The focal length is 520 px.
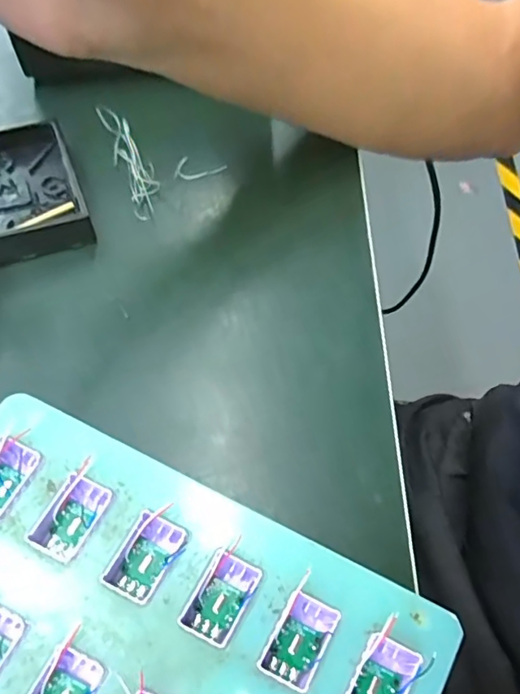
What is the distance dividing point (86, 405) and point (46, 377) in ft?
0.08

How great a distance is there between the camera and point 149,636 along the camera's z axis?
16.1cm

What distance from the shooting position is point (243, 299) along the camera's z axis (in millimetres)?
288

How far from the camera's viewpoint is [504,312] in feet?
2.56

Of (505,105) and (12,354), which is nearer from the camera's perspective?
(12,354)

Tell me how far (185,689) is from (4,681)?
6.1 cm

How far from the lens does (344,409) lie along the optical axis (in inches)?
10.09

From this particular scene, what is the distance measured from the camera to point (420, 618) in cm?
16.9

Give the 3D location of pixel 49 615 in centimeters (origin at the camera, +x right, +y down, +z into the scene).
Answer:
(-7.5, 9.4, 16.4)

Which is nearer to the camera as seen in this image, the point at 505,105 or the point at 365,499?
the point at 365,499

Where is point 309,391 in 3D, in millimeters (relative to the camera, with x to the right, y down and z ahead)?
(24, 26, 263)

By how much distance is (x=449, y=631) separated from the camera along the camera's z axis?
166 mm

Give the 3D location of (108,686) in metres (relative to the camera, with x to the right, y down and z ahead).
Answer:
(-0.052, 0.114, 0.151)

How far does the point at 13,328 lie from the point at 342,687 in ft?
0.75

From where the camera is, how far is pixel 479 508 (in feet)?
1.28

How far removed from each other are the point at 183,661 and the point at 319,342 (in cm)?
17.1

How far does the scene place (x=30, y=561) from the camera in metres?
0.17

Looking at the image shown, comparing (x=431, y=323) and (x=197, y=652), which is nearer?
(x=197, y=652)

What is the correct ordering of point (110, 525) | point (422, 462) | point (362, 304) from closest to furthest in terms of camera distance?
point (110, 525) < point (362, 304) < point (422, 462)

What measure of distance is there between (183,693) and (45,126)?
0.30 metres

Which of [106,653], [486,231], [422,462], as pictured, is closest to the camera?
[106,653]

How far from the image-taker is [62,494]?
0.19 m

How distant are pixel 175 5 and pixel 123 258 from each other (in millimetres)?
106
